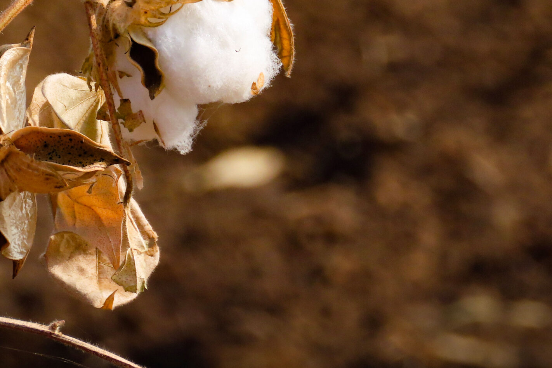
Prompt: How wide must the gripper open to fit around the dried husk seen at x=101, y=245 in centimetres? A rough figure will do. Leave out the unit.
Response: 4

Prompt: How far apart are the dried husk seen at x=101, y=245 and the sunlit cotton tuft seen at x=204, y=56 in real space, point to point in centimetres? A rough figure will do. Leave out the unit.
Response: 7

Prompt: Tell me the distance from the viewpoint to the open cotton pod seen at x=11, y=156. Measure in centimetres. A rough figure will do. Leave out the unit.
Response: 25

